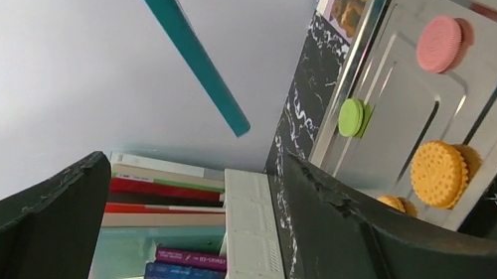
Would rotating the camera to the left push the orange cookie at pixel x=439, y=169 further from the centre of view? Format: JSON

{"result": "yes"}

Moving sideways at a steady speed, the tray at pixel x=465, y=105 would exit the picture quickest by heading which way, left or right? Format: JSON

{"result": "right"}

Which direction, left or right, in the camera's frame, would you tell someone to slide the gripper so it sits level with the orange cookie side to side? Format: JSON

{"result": "right"}

